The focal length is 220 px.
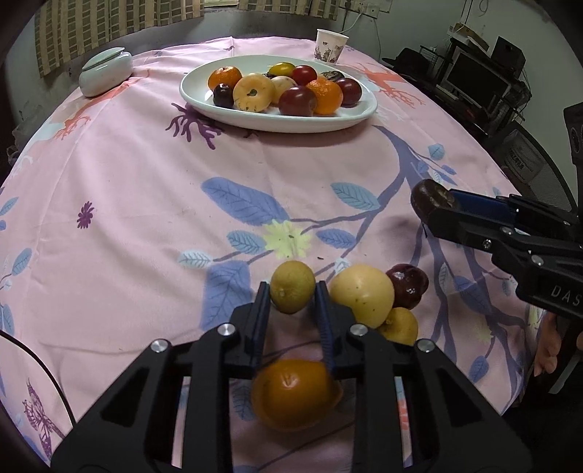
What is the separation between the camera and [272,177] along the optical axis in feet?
0.584

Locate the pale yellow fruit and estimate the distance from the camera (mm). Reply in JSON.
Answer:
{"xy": [362, 298], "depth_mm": 103}

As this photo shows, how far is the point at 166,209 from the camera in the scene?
149 millimetres

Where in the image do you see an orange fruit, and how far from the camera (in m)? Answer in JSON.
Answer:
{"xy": [293, 393], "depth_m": 0.074}

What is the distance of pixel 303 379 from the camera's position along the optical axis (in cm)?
8.0

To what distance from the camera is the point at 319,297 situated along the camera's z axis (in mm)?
108

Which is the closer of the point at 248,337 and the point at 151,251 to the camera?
the point at 248,337

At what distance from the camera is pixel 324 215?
165 millimetres

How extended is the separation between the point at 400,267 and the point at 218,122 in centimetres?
21.4

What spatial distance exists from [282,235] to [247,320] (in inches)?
2.83

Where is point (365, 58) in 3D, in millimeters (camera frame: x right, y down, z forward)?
(215, -501, 479)

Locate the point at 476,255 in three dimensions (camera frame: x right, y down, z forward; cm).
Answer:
(18.3, 2.4, 16.6)

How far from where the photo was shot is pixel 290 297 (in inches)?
4.33

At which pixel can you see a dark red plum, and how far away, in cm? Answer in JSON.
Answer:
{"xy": [406, 286], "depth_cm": 12.2}

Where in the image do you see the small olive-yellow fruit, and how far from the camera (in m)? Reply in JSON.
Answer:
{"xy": [292, 286], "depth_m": 0.111}

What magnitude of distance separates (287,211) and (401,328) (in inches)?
4.28

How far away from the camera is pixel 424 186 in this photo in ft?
0.399

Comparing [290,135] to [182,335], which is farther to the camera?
[290,135]

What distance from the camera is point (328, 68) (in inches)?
12.02

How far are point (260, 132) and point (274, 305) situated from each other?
167mm

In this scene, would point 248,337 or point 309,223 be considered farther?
point 309,223
